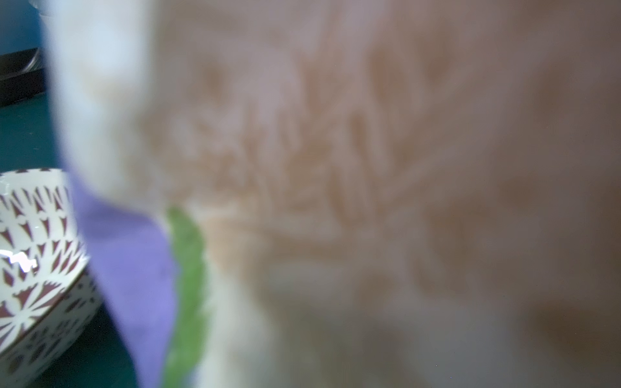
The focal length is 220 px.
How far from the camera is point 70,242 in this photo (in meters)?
0.144

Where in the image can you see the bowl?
(33,269)

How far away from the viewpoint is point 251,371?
0.057 m

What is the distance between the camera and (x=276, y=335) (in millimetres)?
76

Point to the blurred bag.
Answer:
(335, 168)

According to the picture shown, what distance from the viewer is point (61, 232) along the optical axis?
145 millimetres

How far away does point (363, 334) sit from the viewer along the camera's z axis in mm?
73

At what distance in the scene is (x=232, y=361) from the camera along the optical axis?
0.067 m

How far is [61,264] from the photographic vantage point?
140mm

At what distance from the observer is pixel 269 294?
80 mm
